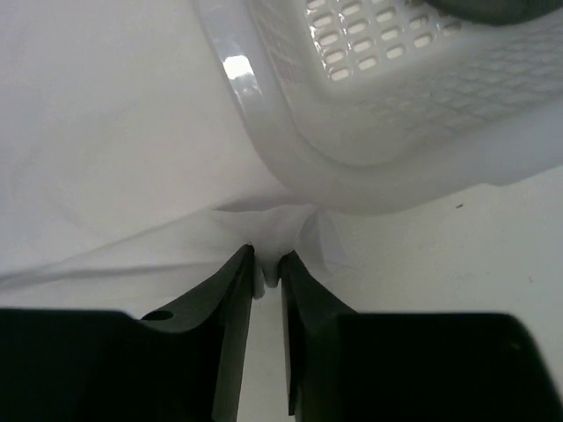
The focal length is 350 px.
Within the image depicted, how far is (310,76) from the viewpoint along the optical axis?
18.9cm

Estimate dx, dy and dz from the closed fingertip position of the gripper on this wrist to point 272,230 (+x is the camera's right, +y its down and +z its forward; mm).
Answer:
(1, -8, 51)

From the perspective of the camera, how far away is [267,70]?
94 millimetres

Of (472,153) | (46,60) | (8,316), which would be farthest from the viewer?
(46,60)

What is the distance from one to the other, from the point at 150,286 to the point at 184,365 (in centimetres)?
16.9

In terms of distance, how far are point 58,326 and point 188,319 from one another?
0.041 meters

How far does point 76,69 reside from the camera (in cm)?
18.5

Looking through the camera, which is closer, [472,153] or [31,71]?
[472,153]

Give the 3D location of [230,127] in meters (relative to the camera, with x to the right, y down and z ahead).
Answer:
(-0.029, -0.050, 0.194)

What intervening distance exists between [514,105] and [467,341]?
0.362 feet

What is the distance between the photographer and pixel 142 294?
0.708 feet

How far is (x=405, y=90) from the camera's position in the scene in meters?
0.175

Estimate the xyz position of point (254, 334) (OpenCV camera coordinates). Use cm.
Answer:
(-1.8, 7.8, 22.7)

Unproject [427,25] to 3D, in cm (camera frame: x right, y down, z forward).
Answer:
(7.8, -10.2, 18.1)

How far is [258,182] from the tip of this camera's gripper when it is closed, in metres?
0.065

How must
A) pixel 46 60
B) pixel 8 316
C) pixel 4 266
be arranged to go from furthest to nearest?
pixel 4 266, pixel 46 60, pixel 8 316

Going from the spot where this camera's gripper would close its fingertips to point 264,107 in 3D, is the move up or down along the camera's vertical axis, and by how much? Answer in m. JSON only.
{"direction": "up", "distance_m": 0.047}

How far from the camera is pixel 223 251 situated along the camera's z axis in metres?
0.211

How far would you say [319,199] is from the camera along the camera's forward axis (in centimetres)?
10.1

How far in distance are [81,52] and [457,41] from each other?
7.96 inches

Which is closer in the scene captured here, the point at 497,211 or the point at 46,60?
the point at 46,60

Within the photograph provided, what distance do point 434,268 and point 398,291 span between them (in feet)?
0.087

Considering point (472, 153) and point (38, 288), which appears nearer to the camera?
point (472, 153)

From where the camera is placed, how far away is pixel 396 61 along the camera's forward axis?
0.186m

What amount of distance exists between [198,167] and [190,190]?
0.047 ft

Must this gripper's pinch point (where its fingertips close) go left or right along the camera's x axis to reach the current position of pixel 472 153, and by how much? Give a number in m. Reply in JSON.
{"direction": "right", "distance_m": 0.062}

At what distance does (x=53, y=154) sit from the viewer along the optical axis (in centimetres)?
19.5
